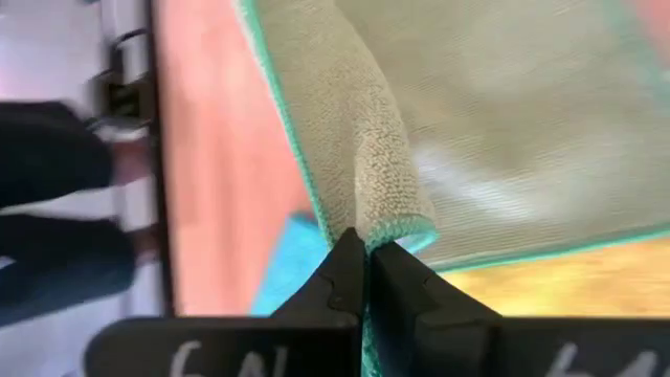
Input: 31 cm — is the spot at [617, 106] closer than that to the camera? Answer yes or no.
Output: Yes.
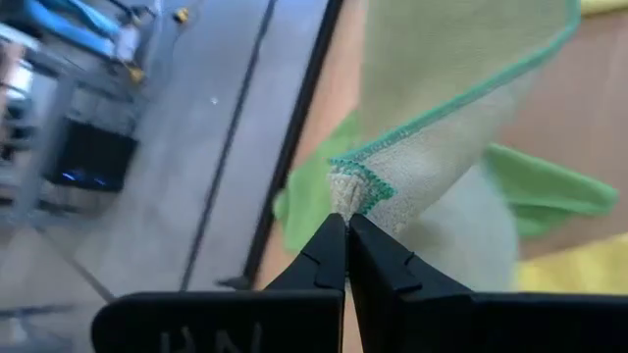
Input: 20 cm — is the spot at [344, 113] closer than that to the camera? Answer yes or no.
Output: No.
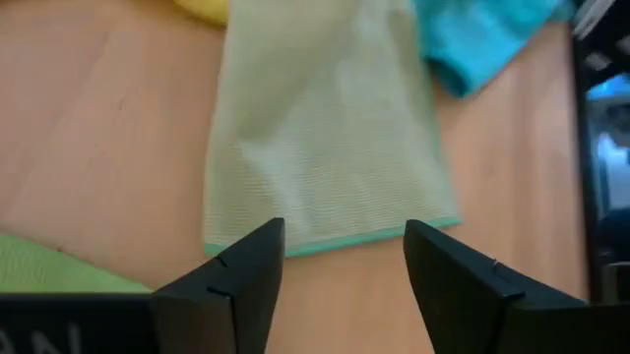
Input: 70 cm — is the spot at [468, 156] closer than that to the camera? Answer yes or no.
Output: Yes.
